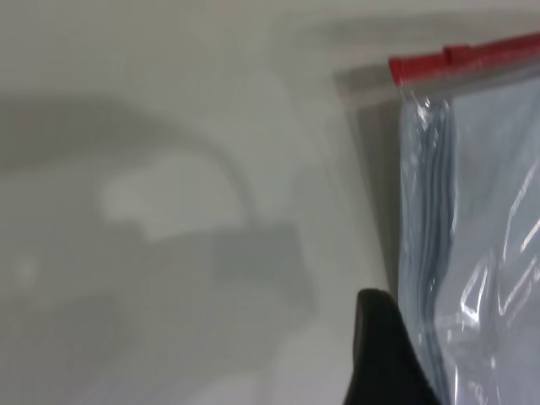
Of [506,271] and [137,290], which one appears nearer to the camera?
[137,290]

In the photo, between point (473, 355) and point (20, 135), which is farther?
point (473, 355)

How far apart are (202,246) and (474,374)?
167 millimetres

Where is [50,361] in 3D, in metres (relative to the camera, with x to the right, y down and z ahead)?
(-0.081, 0.055, 0.188)

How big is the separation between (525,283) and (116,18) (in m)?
0.25

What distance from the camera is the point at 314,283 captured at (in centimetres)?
23.3

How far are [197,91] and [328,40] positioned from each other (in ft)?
0.22

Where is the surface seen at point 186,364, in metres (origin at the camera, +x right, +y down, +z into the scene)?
(-0.036, 0.063, 0.209)

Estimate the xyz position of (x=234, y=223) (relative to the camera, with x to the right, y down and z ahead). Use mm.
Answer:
(-17, 6, 216)

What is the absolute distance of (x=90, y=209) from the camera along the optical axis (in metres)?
0.19

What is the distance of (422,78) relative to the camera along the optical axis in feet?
0.76

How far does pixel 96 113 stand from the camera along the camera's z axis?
0.19m

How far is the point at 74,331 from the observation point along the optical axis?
0.19 meters

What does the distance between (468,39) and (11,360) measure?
25.1 cm

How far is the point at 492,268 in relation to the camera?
278 millimetres

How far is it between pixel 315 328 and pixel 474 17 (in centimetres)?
17.7

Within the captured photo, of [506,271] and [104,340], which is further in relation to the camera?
[506,271]

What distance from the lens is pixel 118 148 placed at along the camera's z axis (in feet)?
0.65

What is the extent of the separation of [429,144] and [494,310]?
4.05 inches

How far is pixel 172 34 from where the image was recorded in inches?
8.01

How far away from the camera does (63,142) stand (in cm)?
18.9
